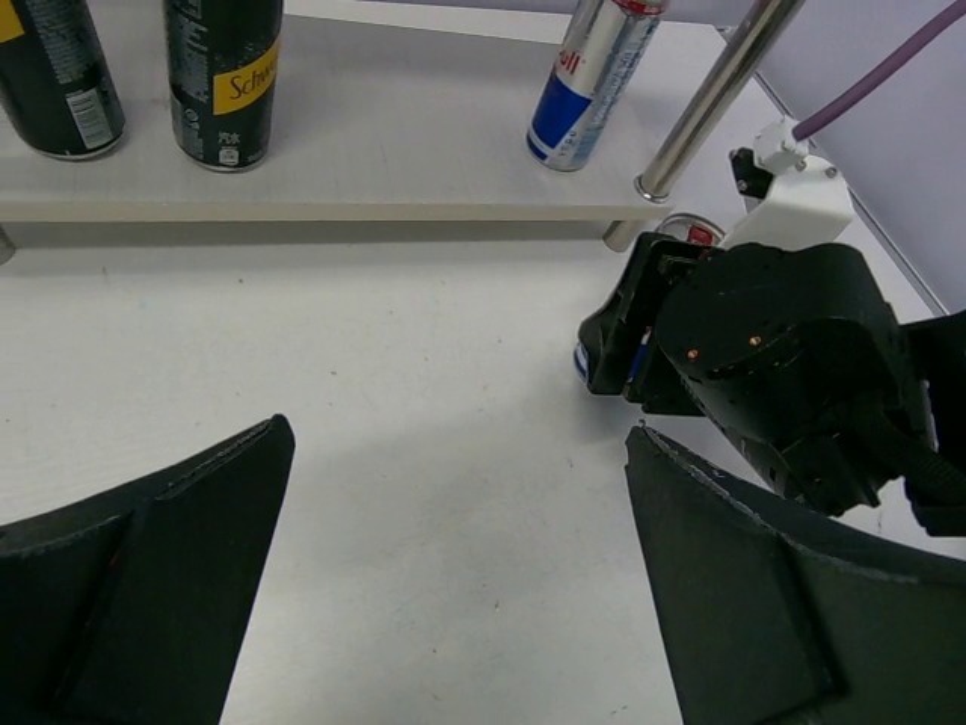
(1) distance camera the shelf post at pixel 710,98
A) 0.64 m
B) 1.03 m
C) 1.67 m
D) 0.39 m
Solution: D)
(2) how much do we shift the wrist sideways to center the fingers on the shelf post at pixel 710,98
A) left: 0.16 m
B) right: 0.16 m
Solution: B)
